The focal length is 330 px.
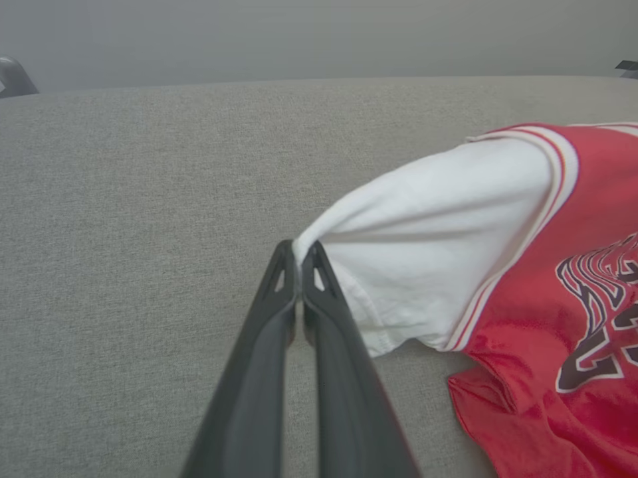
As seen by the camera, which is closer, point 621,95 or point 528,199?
point 528,199

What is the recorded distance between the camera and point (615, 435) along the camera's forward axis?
0.212 m

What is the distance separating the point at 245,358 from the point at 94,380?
0.185 m

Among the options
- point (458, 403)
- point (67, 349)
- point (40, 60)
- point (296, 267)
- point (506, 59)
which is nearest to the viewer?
point (296, 267)

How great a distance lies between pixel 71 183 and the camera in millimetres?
241

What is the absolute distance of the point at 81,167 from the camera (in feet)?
0.818

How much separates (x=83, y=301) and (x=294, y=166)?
19.2cm

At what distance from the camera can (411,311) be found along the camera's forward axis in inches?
6.60

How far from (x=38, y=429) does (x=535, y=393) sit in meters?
0.295

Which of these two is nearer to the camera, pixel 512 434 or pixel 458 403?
pixel 512 434

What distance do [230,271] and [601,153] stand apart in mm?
215

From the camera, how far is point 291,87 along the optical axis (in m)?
0.351

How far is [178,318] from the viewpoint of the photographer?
0.211 m

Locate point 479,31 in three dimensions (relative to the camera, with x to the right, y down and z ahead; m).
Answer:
(0.275, -0.356, 0.561)

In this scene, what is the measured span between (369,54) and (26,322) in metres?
0.599

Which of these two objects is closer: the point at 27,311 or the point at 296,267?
the point at 296,267

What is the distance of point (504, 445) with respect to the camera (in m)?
0.200

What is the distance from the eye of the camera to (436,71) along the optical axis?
61.6 cm

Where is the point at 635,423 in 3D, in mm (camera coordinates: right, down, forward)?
(196, 115, 210)

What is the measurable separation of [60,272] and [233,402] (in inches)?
8.87

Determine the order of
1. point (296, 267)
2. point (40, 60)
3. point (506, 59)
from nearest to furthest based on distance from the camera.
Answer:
1. point (296, 267)
2. point (40, 60)
3. point (506, 59)

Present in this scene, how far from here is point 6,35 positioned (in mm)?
418

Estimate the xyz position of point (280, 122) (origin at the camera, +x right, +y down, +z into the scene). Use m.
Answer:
(-0.038, -0.115, 0.313)
